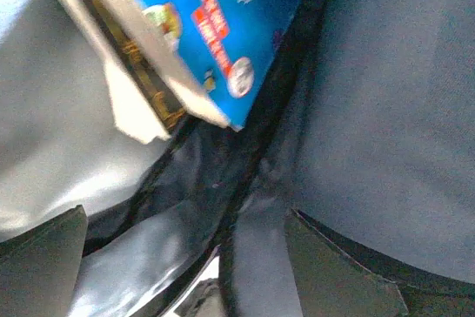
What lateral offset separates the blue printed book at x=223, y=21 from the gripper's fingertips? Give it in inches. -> 0.7 in right.
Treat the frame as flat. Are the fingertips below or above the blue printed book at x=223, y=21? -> Below.
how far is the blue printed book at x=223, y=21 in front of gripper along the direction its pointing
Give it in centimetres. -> Approx. 8.7 cm.
